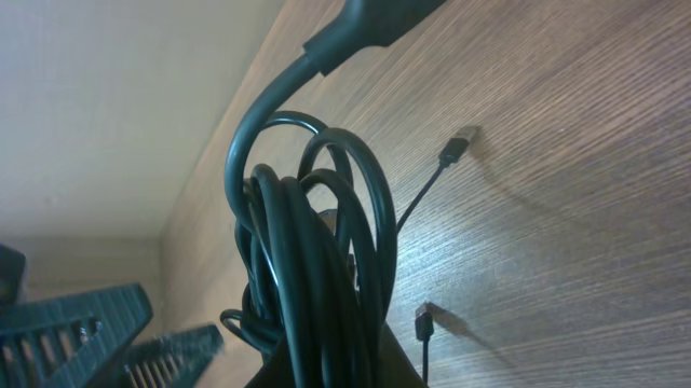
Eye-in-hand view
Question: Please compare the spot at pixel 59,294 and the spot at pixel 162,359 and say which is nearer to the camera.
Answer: The spot at pixel 162,359.

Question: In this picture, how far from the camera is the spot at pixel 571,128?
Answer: Around 19.6 cm.

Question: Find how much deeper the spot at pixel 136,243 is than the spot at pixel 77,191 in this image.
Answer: Around 21.3 cm.

